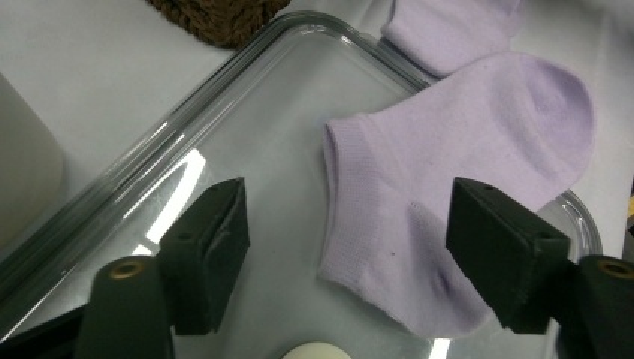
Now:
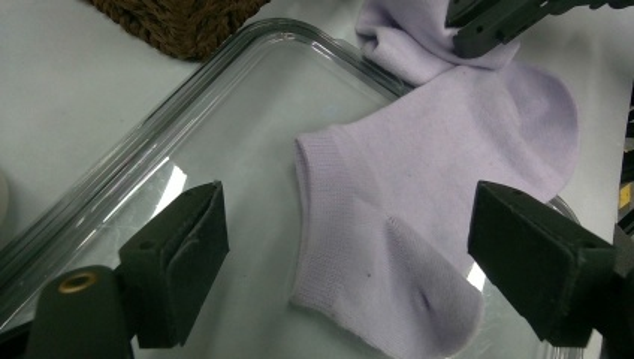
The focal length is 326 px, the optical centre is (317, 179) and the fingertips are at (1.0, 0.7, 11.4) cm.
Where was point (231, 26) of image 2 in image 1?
[264, 16]
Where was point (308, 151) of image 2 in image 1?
[338, 136]
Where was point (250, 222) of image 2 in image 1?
[279, 201]
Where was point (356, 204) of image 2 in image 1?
[381, 188]
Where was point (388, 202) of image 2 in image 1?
[410, 188]
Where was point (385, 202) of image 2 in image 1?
[407, 188]
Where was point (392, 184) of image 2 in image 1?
[414, 171]
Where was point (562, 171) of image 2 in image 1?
[576, 166]
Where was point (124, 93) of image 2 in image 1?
[164, 76]
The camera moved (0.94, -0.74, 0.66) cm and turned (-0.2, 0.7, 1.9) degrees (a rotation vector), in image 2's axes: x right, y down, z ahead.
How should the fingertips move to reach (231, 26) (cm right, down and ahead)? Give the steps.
In image 1: (264, 16)
Lens distortion: small
Corrected for the turn = (264, 16) rotated by (0.2, -0.7, -1.9) degrees = (254, 16)
Parallax in x = 254 - 231 = 23 px
Pixels from centre = 254 - 317 = -63 px
Depth = (focal length * move right - pixels from centre * move ahead) / parallax = (326 * 0.94 - (-63) * 0.66) / 23 = (306.44 - (-41.58)) / 23 = 348.02 / 23 = 15.1 cm
Right of the camera = (x - centre x) * depth / focal length = (231 - 317) * 15.1 / 326 = -4.0 cm
Down from the camera = (y - centre y) * depth / focal length = (26 - 179) * 15.1 / 326 = -7.1 cm
Offset = (right, down, depth) - fingertips = (-4.0, -7.1, 15.1) - (1.0, 0.7, 11.4) = (-5.0, -7.8, 3.7) cm
Between the fingers? no
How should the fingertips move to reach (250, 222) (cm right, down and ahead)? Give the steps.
In image 1: (279, 201)
Lens distortion: small
Corrected for the turn = (279, 201) rotated by (0.2, -0.7, -1.9) degrees = (276, 201)
Parallax in x = 276 - 250 = 26 px
Pixels from centre = 276 - 317 = -41 px
Depth = (focal length * move right - pixels from centre * move ahead) / parallax = (326 * 0.94 - (-41) * 0.66) / 26 = (306.44 - (-27.06)) / 26 = 333.5 / 26 = 12.8 cm
Right of the camera = (x - centre x) * depth / focal length = (250 - 317) * 12.8 / 326 = -2.6 cm
Down from the camera = (y - centre y) * depth / focal length = (222 - 179) * 12.8 / 326 = 1.7 cm
Offset = (right, down, depth) - fingertips = (-2.6, 1.7, 12.8) - (1.0, 0.7, 11.4) = (-3.6, 1.0, 1.4) cm
Between the fingers? maybe
